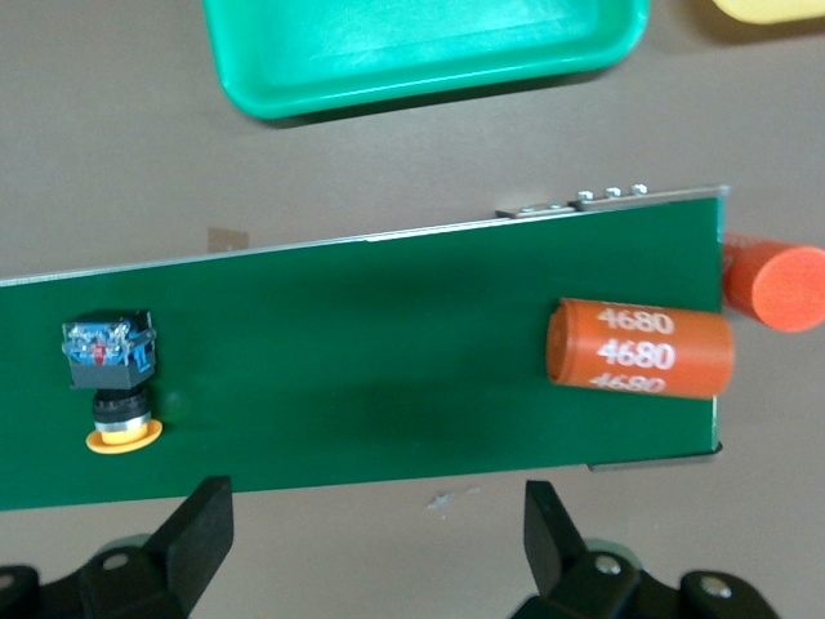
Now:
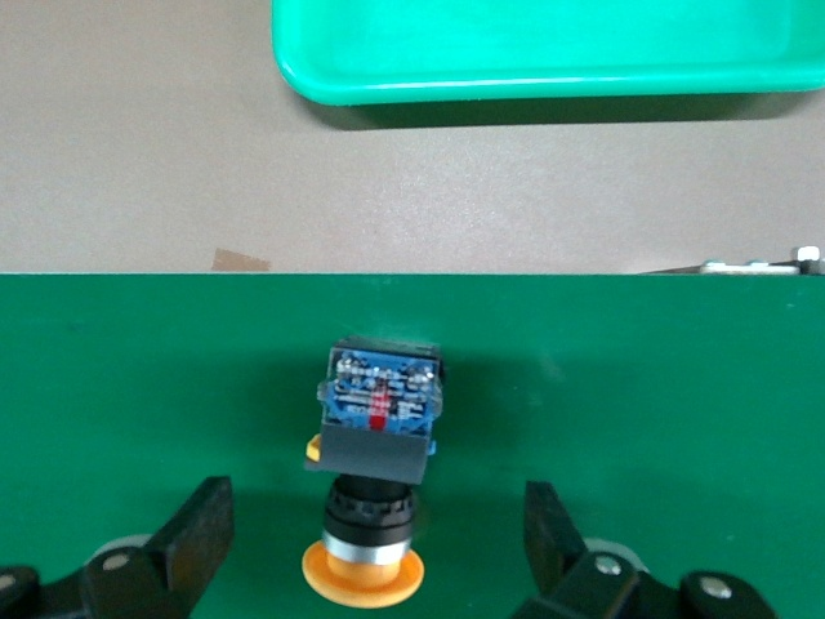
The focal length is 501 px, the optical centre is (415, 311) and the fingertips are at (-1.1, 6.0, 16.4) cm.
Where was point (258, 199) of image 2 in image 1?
[230, 188]
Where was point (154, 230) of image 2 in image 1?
[159, 219]
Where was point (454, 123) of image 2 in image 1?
[363, 113]
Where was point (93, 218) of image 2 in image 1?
[114, 217]
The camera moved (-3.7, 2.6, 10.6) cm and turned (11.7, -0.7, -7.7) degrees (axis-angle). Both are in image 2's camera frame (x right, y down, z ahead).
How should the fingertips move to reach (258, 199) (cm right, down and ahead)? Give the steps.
Same point in image 1: (230, 188)
Lens distortion: small
Without the rotation = (230, 188) rotated by (-11.7, 0.7, 7.7) degrees = (254, 271)
Shift in y = 271 − 199 = 72 px
Pixels from centre = 271 − 311 = -40 px
Depth = (focal length × move down − pixels from centre × move ahead) / shift = (501 × 2.6 − (-40) × 10.6) / 72 = (1302.6 − (-424)) / 72 = 1726.6 / 72 = 24.0 cm
Right of the camera = (x − centre x) × depth / focal length = (258 − 415) × 24.0 / 501 = -7.5 cm
Down from the camera = (y − centre y) × depth / focal length = (199 − 311) × 24.0 / 501 = -5.4 cm
Offset = (right, down, depth) − fingertips = (-7.5, -5.4, 24.0) − (-1.1, 6.0, 16.4) = (-6.4, -11.4, 7.6) cm
Would the fingertips close on that exact spot? no
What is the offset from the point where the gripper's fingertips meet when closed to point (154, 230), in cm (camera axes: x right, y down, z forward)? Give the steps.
Same point in image 1: (159, 219)
Lens distortion: small
Without the rotation = (159, 219) rotated by (-11.7, 0.7, 7.7) degrees = (180, 290)
Shift in y = 290 − 230 = 60 px
Pixels from centre = 290 − 311 = -21 px
Depth = (focal length × move down − pixels from centre × move ahead) / shift = (501 × 2.6 − (-21) × 10.6) / 60 = (1302.6 − (-222.6)) / 60 = 1525.2 / 60 = 25.4 cm
Right of the camera ≈ -13.5 cm
Down from the camera ≈ -4.2 cm
Offset = (right, down, depth) − fingertips = (-13.5, -4.2, 25.4) − (-1.1, 6.0, 16.4) = (-12.4, -10.2, 9.0) cm
Would the fingertips close on that exact spot? no
